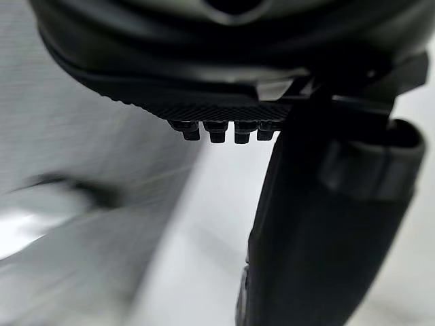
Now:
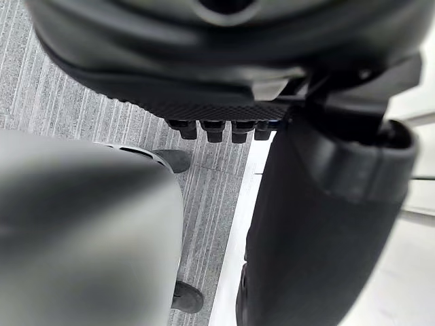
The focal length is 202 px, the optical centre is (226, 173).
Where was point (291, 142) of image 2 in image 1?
on the gripper
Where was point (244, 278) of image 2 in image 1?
on the gripper
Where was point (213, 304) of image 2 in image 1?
out of view
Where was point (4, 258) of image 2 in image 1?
out of view
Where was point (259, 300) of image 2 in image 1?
on the gripper
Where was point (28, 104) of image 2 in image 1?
out of view
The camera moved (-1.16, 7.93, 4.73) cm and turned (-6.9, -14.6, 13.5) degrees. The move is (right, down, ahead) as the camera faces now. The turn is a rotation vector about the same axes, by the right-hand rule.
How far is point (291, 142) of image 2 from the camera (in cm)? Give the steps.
Same point in image 1: it moves with the camera, so can't triangulate
Depth by eye: about 5.2 cm
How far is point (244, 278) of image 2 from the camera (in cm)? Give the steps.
Same point in image 1: it moves with the camera, so can't triangulate
Depth by eye: about 8.2 cm
